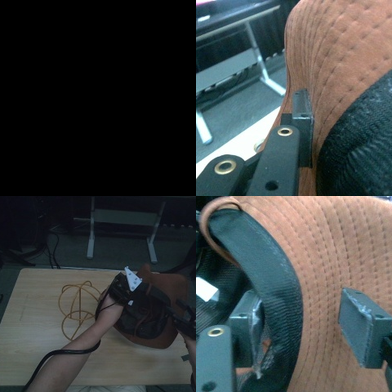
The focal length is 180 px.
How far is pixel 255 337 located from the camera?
0.08m

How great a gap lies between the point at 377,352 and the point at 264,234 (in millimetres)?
100

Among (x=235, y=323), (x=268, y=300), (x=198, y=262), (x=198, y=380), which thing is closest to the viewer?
(x=198, y=380)

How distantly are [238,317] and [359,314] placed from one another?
5.3 centimetres

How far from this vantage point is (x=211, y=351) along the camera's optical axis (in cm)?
5.9

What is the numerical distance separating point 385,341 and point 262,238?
0.320 feet

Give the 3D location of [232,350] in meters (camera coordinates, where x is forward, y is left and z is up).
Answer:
(0.060, 0.021, -0.020)

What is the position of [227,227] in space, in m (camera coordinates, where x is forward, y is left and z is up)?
(0.129, 0.050, 0.049)

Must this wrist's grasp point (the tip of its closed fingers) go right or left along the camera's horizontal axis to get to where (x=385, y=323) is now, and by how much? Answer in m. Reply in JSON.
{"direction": "right", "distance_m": 0.033}

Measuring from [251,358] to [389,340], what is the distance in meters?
0.06

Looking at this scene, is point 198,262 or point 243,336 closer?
point 243,336

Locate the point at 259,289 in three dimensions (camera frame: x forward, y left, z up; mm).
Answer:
(95, 19, 2)

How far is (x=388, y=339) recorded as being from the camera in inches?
2.90

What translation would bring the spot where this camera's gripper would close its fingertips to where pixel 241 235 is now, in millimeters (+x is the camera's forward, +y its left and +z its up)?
(13, 41, 48)

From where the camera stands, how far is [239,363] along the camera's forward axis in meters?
0.08

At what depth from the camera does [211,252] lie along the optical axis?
16.5 centimetres

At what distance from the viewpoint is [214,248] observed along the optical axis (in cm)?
14.6

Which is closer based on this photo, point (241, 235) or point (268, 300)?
point (268, 300)

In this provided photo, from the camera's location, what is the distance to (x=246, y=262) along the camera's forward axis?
118mm

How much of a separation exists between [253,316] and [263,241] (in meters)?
0.07

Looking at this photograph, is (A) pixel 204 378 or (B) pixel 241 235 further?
(B) pixel 241 235

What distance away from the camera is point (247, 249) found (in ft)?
0.40

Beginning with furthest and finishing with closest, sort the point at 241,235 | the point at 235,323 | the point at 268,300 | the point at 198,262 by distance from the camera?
the point at 198,262
the point at 241,235
the point at 268,300
the point at 235,323

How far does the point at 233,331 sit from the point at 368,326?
5.6 centimetres

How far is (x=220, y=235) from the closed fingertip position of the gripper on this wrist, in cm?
7.6

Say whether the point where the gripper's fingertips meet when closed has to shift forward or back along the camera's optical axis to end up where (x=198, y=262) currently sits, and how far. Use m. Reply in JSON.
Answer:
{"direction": "forward", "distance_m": 0.055}

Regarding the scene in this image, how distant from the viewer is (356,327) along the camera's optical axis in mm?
85
